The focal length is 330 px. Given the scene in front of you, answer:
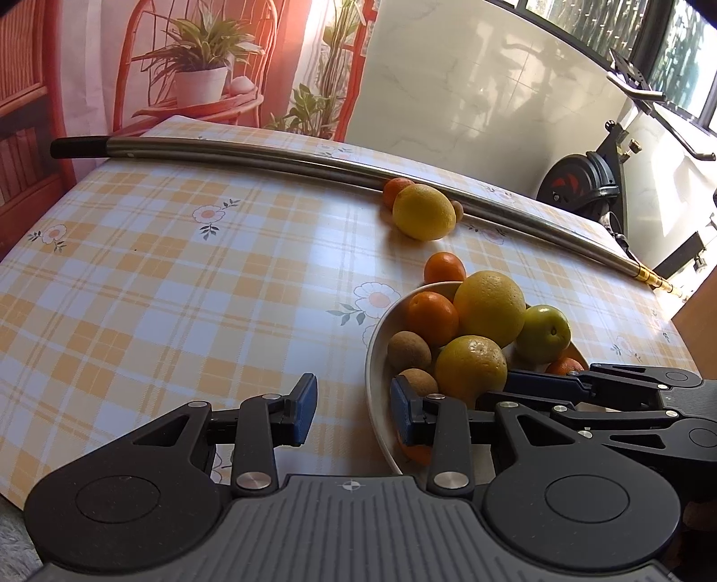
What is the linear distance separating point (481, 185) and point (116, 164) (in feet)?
1.802

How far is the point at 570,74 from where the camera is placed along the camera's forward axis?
39.78 inches

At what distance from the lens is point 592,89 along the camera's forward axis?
102.6cm

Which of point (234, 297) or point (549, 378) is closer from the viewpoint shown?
point (549, 378)

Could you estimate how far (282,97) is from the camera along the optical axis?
0.801m

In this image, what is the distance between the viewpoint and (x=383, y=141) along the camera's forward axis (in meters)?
1.337

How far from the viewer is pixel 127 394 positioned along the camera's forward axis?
0.525 feet

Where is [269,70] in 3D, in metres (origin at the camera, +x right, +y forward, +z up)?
(-0.211, 0.688, 0.595)

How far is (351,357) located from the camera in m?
0.218

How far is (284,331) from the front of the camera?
0.723ft

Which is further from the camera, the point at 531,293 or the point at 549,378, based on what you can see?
the point at 531,293

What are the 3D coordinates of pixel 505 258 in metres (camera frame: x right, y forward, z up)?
(0.175, 0.352, 0.050)

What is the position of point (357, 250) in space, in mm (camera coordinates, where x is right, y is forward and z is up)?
(5, 298, 47)

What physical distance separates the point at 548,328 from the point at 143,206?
0.374 metres

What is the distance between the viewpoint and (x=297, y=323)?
22.8 centimetres

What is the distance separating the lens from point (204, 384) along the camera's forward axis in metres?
0.180

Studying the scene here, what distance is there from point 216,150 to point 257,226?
0.142 metres

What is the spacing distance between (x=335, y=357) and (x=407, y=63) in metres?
1.347

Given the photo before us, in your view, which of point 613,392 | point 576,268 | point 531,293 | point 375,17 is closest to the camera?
point 613,392

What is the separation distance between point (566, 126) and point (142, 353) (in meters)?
1.772

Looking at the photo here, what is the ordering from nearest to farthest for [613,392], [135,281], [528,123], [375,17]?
[613,392]
[135,281]
[375,17]
[528,123]

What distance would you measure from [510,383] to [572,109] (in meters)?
1.646

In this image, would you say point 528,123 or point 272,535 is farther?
point 528,123
